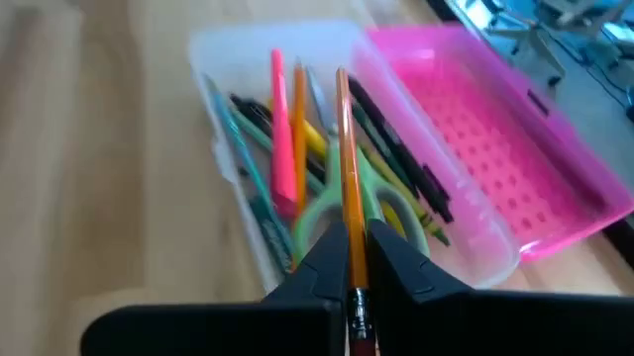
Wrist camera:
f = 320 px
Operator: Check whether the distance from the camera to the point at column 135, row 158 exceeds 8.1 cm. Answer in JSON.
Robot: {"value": true}
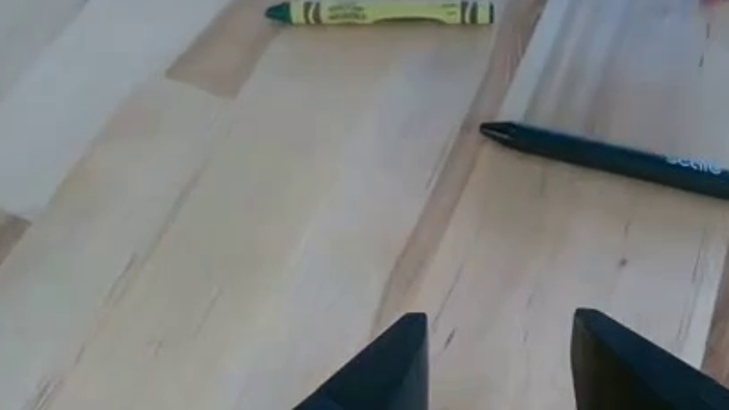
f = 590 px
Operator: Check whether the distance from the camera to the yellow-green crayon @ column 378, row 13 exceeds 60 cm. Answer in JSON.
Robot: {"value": false}
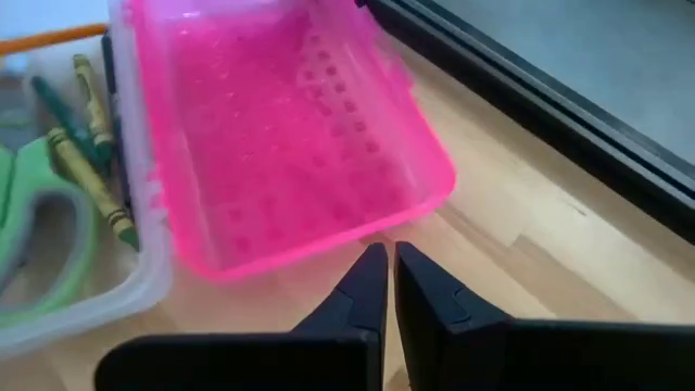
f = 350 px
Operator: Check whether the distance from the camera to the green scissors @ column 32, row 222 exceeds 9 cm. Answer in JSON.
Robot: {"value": true}
